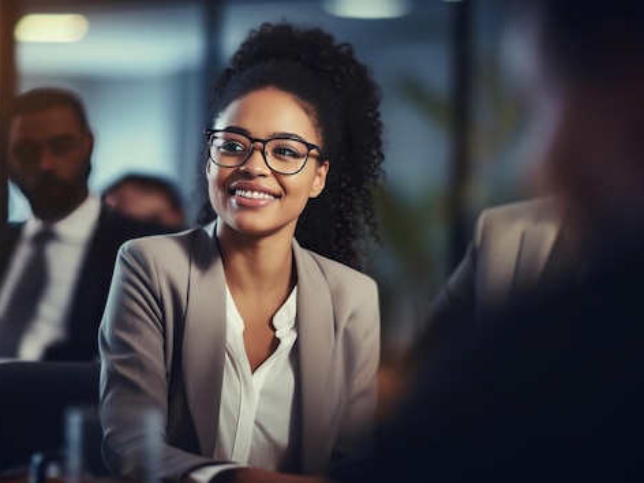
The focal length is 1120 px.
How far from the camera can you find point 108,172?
9.57 feet

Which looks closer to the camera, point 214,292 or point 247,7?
point 214,292

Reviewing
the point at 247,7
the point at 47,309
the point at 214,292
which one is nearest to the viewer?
the point at 214,292

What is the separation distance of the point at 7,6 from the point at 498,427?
3.66m

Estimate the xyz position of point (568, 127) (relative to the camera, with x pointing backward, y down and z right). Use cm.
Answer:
(-114, -12, 25)

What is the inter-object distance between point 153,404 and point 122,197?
116cm

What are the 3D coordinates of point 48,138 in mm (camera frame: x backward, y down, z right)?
(-2412, -223, -591)

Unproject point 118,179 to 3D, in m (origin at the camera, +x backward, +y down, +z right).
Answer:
(-3.00, -0.17, -0.55)

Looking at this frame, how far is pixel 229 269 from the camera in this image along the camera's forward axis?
1.84m

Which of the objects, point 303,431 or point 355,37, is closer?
point 303,431

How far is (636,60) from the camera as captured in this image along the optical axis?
1145mm

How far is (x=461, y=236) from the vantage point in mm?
2758

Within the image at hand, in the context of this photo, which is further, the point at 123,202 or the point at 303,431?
the point at 123,202

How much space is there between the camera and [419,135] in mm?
3793

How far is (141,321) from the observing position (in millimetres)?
1782

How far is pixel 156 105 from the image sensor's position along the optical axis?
14.4ft

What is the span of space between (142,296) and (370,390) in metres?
0.41

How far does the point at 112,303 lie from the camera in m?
1.83

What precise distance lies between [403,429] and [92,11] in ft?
12.9

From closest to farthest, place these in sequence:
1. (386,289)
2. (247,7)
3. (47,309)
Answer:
(386,289)
(47,309)
(247,7)

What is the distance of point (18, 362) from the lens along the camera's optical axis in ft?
6.40

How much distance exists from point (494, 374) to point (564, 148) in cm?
26

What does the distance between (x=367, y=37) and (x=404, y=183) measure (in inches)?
22.5
